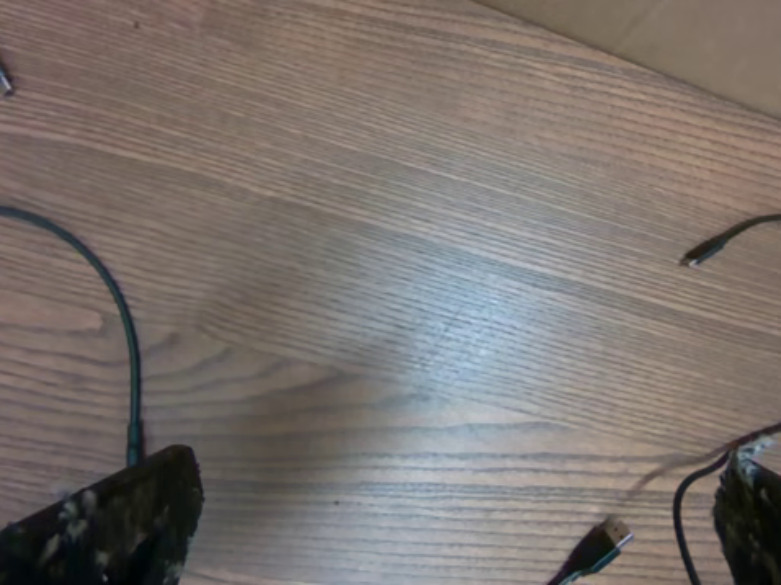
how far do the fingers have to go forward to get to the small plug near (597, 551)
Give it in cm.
~15.5 cm
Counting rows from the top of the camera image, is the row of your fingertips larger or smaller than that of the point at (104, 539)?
smaller
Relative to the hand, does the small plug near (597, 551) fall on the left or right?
right
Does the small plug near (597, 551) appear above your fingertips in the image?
no
